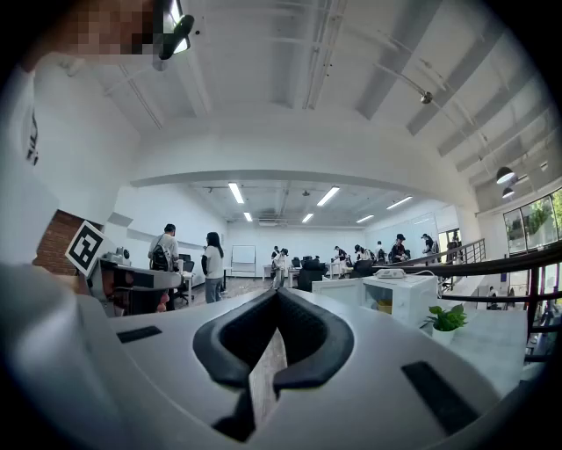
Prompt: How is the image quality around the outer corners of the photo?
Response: Dark, with fisheye vignetting

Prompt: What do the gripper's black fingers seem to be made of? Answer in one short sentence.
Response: They look like they are made of black rubber or soft plastic.

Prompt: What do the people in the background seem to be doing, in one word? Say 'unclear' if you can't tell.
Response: Unclear

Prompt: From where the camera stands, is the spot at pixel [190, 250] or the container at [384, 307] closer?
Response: The container at [384, 307].

